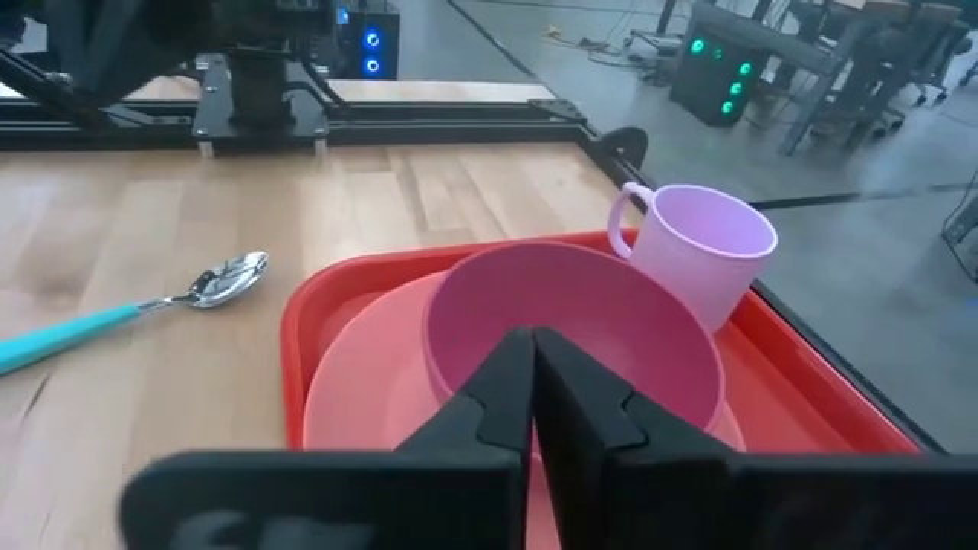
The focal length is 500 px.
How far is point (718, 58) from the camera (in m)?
3.219
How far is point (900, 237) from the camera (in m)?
2.387
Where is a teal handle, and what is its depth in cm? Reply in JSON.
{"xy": [42, 342], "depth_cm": 28.1}
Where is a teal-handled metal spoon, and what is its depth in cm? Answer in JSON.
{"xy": [222, 283], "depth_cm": 34.0}
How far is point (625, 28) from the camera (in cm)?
444.6
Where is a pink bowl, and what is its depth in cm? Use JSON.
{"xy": [561, 287], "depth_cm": 30.7}
